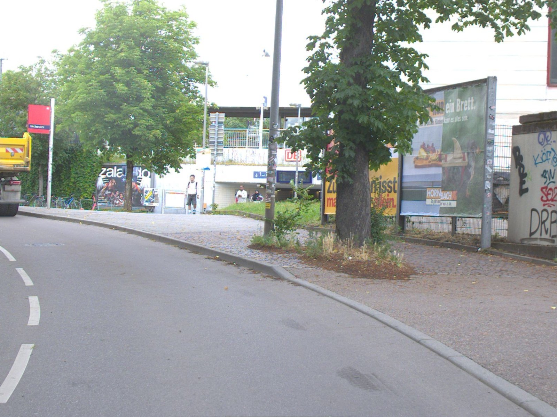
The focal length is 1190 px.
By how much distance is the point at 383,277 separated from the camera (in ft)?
57.6

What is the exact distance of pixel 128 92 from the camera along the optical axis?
5374 cm

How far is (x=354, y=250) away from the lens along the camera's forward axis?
63.3ft

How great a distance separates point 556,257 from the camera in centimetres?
2054

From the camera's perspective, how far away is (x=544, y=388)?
344 inches

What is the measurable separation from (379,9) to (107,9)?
40.0 meters

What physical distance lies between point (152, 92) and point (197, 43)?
13.6ft

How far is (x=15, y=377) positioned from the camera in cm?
941

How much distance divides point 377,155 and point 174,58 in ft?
122

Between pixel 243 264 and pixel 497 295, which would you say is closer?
pixel 497 295

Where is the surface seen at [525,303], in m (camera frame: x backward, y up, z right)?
(-14.51, -1.15, 3.00)

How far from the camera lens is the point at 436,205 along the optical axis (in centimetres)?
2470

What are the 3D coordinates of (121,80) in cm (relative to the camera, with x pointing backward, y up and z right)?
(-5448, 583, -718)

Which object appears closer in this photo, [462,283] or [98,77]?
[462,283]

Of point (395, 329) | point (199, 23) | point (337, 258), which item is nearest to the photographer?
point (395, 329)

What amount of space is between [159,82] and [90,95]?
124 inches

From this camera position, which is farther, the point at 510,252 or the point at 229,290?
the point at 510,252

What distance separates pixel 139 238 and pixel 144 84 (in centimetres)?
2616

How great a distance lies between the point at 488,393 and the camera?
8747 mm

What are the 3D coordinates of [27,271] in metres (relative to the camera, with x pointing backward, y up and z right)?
(-19.37, -1.03, -4.08)

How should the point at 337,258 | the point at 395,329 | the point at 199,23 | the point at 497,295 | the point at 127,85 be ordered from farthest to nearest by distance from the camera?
the point at 199,23 → the point at 127,85 → the point at 337,258 → the point at 497,295 → the point at 395,329

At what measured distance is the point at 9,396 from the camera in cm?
863

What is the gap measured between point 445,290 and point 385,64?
478 cm
